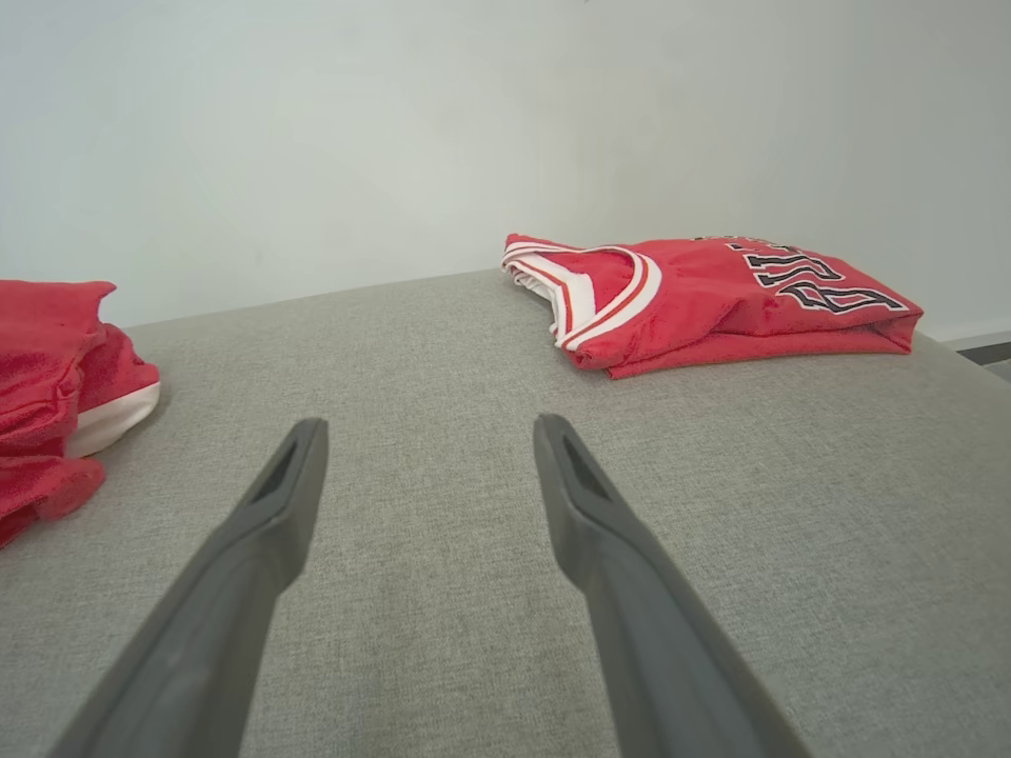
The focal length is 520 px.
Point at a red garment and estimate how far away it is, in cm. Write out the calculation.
Location: (666, 303)
Opposite edges: (552, 306), (919, 309)
Apparent size = sqrt((919 - 552)^2 + (309 - 306)^2) = 367 px
Real size ≈ 20.6 cm
Distance from the camera = focal length * real size / apparent size = 520 * 20.6 / 367 = 29.2 cm
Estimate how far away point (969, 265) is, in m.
0.677
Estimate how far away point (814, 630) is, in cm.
16.4
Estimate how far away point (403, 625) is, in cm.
17.9
